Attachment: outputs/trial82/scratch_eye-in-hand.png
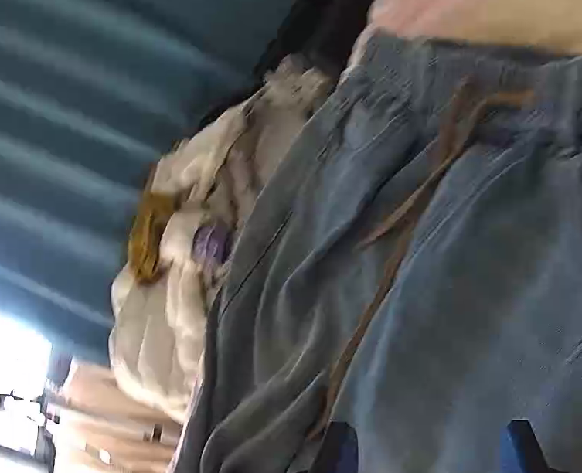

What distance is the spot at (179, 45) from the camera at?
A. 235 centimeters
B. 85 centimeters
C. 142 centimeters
C
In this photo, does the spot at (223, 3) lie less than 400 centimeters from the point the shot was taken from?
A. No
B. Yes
B
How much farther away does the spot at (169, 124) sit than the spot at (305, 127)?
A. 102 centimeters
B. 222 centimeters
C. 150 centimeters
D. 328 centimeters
A
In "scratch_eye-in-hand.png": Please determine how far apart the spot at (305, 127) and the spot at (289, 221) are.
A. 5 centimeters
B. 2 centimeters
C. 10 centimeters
C
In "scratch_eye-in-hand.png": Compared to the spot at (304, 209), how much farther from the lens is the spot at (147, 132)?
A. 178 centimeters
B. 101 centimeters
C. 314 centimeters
B
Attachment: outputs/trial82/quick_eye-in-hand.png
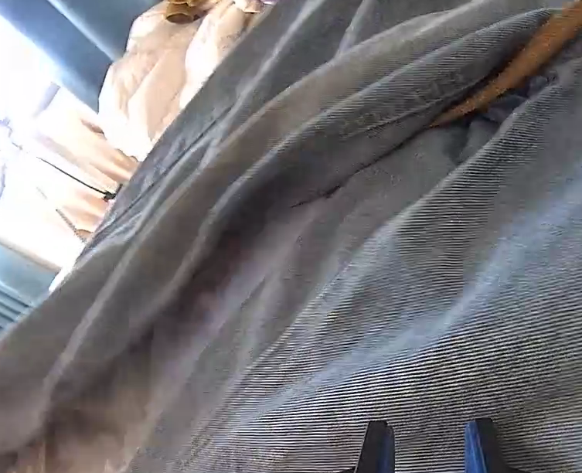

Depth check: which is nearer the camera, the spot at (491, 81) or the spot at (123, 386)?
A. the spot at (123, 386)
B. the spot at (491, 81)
B
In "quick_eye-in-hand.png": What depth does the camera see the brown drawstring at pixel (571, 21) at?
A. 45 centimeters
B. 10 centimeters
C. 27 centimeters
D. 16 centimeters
D
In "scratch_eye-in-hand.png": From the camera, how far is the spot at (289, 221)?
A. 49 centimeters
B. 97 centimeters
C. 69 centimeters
A
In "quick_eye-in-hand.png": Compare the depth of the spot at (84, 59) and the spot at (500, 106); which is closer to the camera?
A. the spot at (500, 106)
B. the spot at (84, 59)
A
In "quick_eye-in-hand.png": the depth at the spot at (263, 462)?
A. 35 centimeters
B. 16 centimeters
B
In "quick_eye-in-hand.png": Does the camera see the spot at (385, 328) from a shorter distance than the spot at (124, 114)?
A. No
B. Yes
B
